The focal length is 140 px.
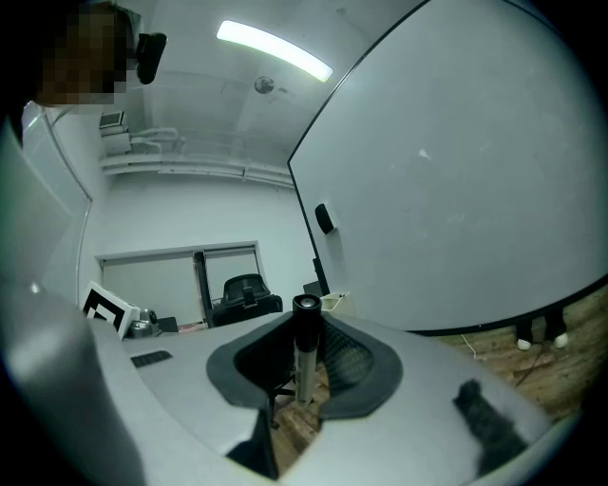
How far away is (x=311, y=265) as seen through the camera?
2.418m

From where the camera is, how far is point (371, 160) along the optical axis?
365 millimetres

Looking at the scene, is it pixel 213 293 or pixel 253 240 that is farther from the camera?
pixel 253 240

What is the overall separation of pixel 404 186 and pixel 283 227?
2.170 metres

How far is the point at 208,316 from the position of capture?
1.407 meters

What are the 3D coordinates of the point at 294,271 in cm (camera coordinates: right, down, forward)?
(-18.9, 45.7, 219.8)

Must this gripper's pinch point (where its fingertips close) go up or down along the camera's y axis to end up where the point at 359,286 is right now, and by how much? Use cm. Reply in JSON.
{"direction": "down", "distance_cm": 9.3}

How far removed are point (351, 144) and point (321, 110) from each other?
28.0 cm

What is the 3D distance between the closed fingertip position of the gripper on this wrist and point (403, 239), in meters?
0.341

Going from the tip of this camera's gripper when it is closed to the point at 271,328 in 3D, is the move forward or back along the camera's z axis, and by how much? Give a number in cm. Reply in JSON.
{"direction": "back", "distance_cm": 3.0}

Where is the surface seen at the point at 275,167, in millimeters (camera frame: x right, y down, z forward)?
(-502, -1250, 2201)

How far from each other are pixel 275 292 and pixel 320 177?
1.756m

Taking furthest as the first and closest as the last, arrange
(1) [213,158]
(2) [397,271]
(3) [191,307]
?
1. (1) [213,158]
2. (3) [191,307]
3. (2) [397,271]

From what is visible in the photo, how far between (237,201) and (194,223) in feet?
2.349

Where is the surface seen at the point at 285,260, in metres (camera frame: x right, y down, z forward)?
(-0.320, 0.278, 2.191)

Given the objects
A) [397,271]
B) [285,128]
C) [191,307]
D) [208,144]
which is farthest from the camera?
[285,128]

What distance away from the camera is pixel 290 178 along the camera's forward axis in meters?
2.501

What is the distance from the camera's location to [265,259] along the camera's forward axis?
2025 mm

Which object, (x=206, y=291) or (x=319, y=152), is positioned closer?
(x=319, y=152)

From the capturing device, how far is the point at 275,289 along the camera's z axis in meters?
1.942

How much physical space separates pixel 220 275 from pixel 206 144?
2.117 m

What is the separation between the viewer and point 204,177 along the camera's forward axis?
187.5 cm

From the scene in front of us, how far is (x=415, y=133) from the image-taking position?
0.818 ft

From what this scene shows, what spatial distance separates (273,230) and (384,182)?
2044 mm

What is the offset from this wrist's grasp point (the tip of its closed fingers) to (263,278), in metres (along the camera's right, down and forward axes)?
(-0.593, 0.455, 1.841)

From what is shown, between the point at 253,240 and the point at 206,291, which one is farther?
the point at 253,240

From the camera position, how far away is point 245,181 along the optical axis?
2.258 m
